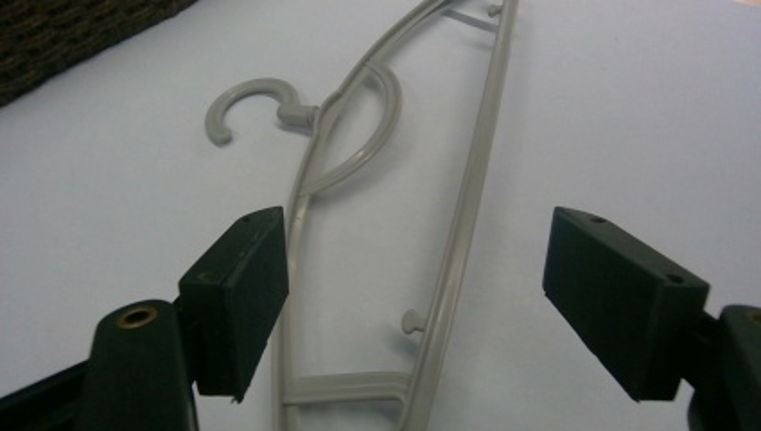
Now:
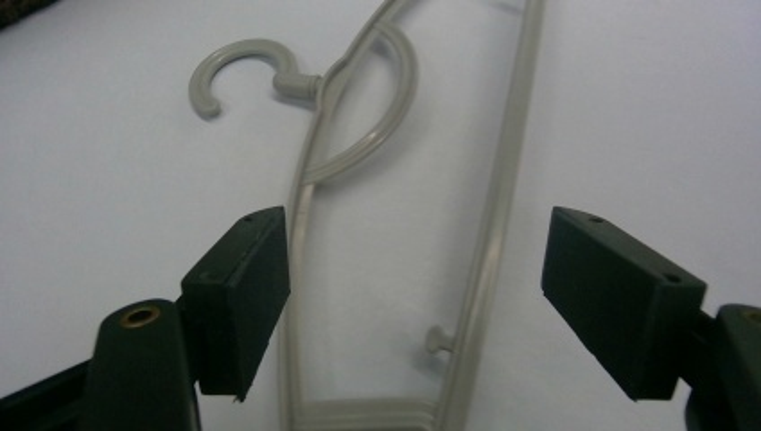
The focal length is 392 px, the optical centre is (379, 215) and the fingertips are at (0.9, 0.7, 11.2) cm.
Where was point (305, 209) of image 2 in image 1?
[301, 218]
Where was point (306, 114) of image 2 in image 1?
[305, 139]
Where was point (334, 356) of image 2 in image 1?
[322, 341]
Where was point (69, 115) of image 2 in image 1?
[101, 144]
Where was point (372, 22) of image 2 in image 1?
[364, 61]
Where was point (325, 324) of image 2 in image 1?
[316, 314]
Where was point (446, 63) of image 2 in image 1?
[427, 94]
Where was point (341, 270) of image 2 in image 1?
[331, 269]
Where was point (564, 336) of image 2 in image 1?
[535, 325]
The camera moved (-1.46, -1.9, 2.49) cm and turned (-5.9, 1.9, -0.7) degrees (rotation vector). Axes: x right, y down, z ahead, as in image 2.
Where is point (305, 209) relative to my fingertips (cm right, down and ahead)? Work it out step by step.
Same point in image 1: (301, 218)
Lens distortion: small
Without the rotation = (301, 218) rotated by (5.9, -1.9, 0.7) degrees = (287, 176)
Parallax in y = 176 - 209 = -33 px
Pixels from centre = 176 - 215 = -39 px
Depth = (focal length * move down - pixels from centre * move ahead) / parallax = (392 * (-1.9) - (-39) * 2.49) / (-33) = (-744.8 - (-97.11)) / (-33) = -647.69 / (-33) = 19.6 cm
Right of the camera = (x - centre x) * depth / focal length = (305 - 379) * 19.6 / 392 = -3.7 cm
Down from the camera = (y - centre y) * depth / focal length = (209 - 215) * 19.6 / 392 = -0.3 cm
From the fingertips = (right, down, depth) - fingertips = (-3.7, -0.3, 19.6) - (0.9, 0.7, 11.2) = (-4.6, -1.0, 8.4) cm
Is that point where the fingertips would close? no
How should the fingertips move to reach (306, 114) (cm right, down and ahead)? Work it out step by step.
Same point in image 1: (305, 139)
Lens distortion: small
Without the rotation = (305, 139) rotated by (5.9, -1.9, 0.7) degrees = (291, 94)
Parallax in y = 94 - 114 = -20 px
Pixels from centre = 94 - 215 = -121 px
Depth = (focal length * move down - pixels from centre * move ahead) / parallax = (392 * (-1.9) - (-121) * 2.49) / (-20) = (-744.8 - (-301.29)) / (-20) = -443.51 / (-20) = 22.2 cm
Right of the camera = (x - centre x) * depth / focal length = (306 - 379) * 22.2 / 392 = -4.1 cm
Down from the camera = (y - centre y) * depth / focal length = (114 - 215) * 22.2 / 392 = -5.7 cm
From the fingertips = (right, down, depth) - fingertips = (-4.1, -5.7, 22.2) - (0.9, 0.7, 11.2) = (-5.0, -6.4, 11.0) cm
Is that point where the fingertips would close? no
